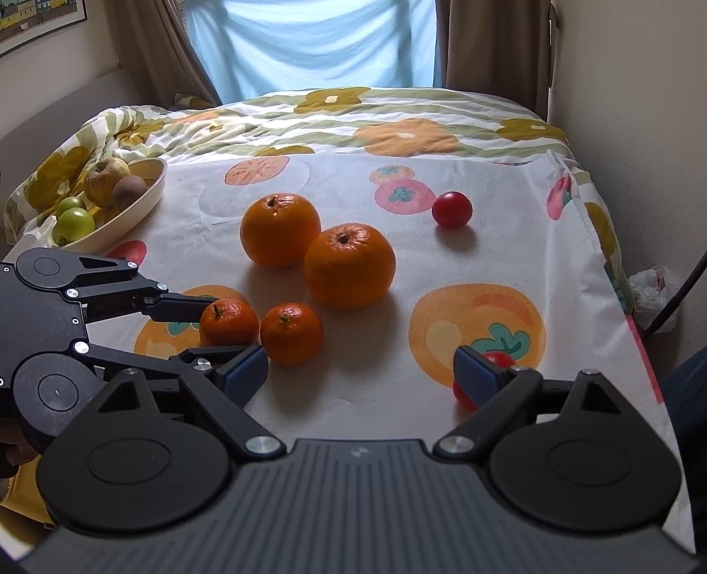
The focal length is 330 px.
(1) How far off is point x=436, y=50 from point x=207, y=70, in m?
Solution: 1.221 m
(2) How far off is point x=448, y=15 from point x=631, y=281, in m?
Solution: 1.251 m
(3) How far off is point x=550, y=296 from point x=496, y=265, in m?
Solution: 0.048 m
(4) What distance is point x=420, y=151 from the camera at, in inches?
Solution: 30.3 in
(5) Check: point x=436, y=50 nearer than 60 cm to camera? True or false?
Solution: false
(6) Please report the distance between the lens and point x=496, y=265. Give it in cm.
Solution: 23.0 cm
